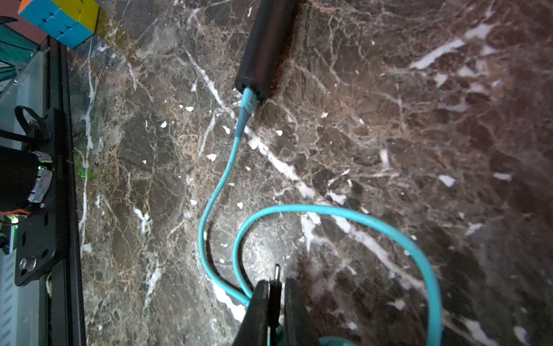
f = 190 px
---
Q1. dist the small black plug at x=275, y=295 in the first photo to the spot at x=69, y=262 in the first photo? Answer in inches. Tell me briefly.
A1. approx 8.8 inches

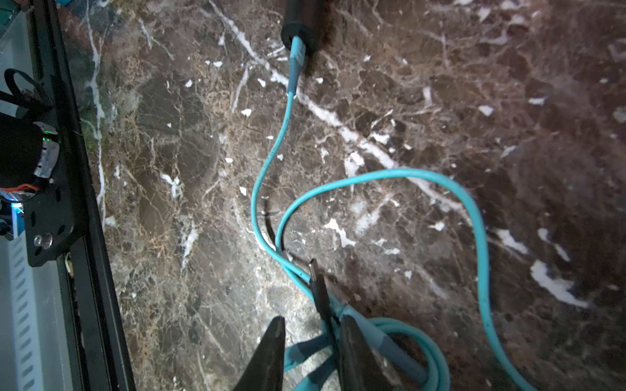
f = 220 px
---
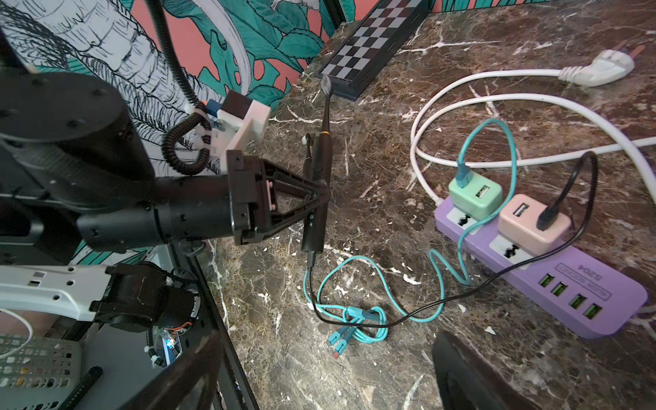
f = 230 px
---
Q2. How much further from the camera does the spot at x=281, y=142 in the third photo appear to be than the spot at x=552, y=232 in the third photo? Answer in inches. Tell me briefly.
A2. 14.9 inches.

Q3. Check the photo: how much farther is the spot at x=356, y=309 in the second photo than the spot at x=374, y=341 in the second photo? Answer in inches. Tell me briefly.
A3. By about 0.9 inches.

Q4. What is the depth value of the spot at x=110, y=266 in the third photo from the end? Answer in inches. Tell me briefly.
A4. The spot at x=110, y=266 in the third photo from the end sits about 6.6 inches away.

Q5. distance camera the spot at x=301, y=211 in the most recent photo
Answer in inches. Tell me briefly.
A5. 9.2 inches.

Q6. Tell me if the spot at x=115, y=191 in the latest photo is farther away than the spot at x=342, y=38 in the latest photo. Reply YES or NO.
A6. NO

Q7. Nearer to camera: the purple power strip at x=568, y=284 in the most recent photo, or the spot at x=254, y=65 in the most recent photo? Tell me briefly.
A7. Closer: the purple power strip at x=568, y=284 in the most recent photo

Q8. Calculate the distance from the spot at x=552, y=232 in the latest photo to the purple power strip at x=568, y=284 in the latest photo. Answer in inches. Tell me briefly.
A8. The distance is about 2.1 inches.

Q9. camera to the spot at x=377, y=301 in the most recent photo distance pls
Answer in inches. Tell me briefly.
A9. It's about 11.4 inches away.

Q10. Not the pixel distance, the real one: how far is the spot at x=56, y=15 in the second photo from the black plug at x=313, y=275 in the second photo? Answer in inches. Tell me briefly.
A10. Somewhere around 18.2 inches.

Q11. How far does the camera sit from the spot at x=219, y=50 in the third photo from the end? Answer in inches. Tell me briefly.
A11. It's roughly 6.9 inches from the lens.

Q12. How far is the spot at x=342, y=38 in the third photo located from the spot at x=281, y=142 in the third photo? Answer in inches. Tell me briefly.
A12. It's about 13.0 inches.

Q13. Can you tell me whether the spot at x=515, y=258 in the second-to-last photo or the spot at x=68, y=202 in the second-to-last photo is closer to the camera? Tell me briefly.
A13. The nearer one is the spot at x=515, y=258 in the second-to-last photo.

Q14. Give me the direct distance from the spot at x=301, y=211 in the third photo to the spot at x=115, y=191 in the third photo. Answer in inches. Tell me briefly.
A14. My estimate is 5.5 inches.

